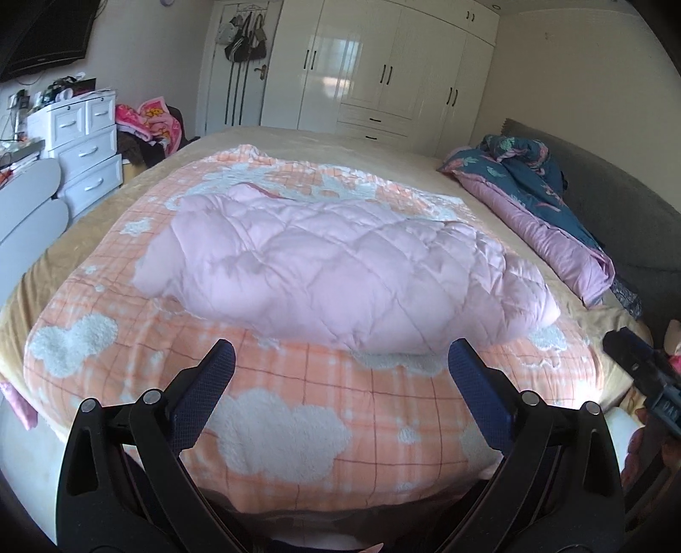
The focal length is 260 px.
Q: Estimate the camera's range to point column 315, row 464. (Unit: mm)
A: 197 millimeters
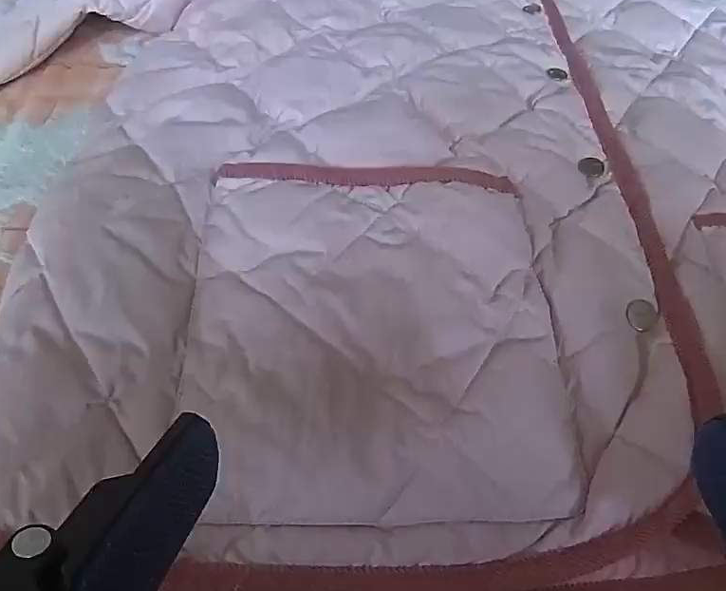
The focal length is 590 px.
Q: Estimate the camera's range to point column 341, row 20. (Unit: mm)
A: 380 millimeters
